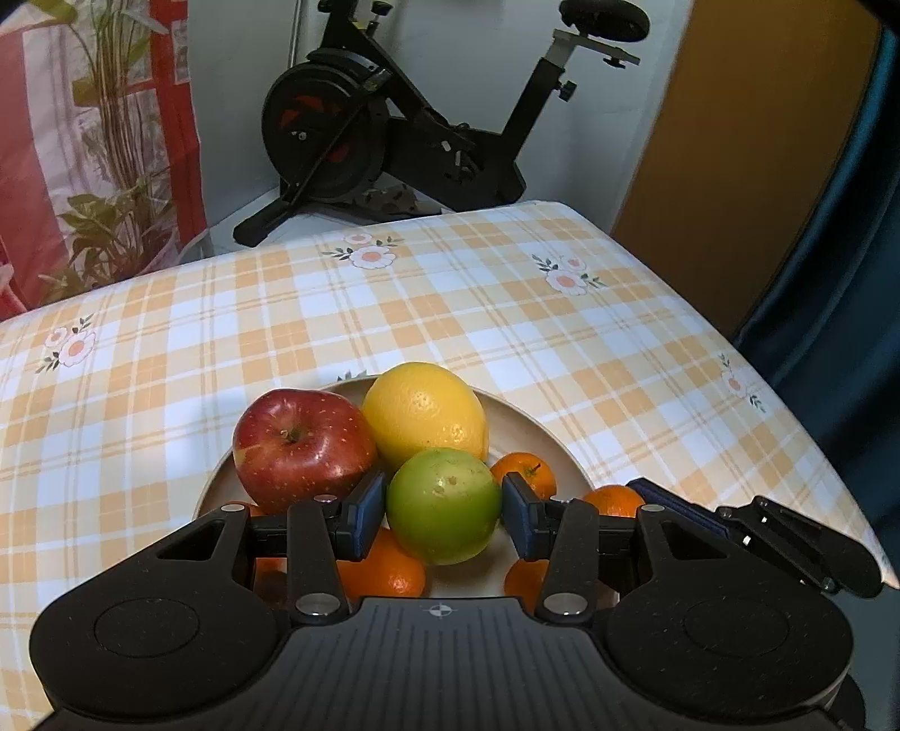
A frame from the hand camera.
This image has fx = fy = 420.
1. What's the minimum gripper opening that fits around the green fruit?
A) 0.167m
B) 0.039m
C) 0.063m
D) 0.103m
B)
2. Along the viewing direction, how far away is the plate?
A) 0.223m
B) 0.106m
A)
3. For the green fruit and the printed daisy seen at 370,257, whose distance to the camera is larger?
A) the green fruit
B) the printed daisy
B)
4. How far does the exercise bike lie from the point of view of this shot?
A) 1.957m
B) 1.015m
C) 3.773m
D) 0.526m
B)
